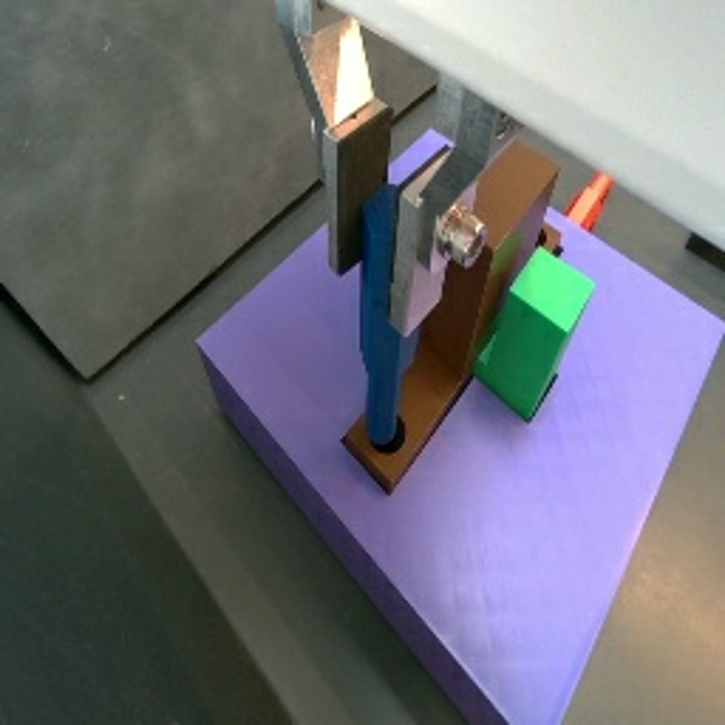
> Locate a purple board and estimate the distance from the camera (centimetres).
539,542, 20.7 cm
